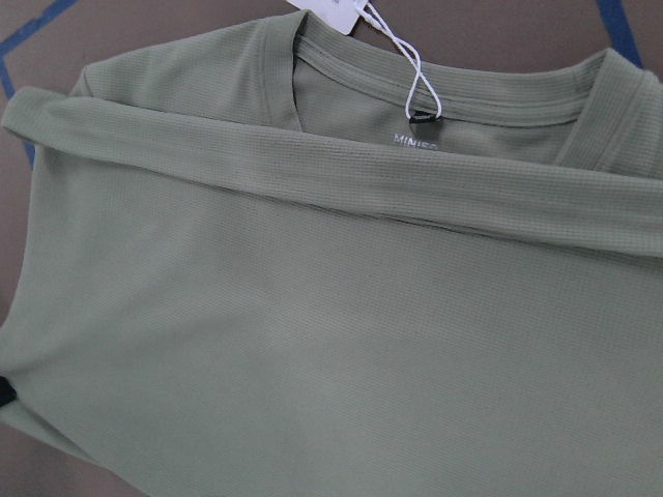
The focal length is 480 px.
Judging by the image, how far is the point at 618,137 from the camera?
0.780 ft

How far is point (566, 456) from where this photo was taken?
26.5 cm

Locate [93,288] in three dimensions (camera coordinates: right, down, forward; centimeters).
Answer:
(-18.0, 3.1, 36.1)

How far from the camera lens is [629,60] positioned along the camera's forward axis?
9.16 inches

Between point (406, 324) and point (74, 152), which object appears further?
point (74, 152)

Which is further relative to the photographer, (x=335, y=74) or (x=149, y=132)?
(x=149, y=132)

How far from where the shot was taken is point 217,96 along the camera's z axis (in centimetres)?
30.5

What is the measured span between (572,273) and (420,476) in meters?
0.15

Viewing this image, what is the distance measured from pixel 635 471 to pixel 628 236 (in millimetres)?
127

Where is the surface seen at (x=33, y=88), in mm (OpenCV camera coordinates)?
(-221, -117, 352)

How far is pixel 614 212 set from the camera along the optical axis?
9.38 inches

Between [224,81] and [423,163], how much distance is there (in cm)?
13.7

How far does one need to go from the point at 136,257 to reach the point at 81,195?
0.06 metres

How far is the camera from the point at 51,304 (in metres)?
0.38

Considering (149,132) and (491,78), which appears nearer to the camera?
(491,78)

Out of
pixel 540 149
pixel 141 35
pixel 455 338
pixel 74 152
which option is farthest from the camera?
pixel 74 152

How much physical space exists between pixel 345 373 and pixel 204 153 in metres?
0.17

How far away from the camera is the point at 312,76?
0.29 meters

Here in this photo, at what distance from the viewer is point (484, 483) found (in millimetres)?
281

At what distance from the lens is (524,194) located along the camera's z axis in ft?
0.82

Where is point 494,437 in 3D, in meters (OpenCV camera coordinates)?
(0.094, 0.110, 0.277)

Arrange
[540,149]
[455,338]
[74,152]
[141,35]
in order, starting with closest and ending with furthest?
[540,149] → [455,338] → [141,35] → [74,152]

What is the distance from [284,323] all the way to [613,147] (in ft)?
0.69
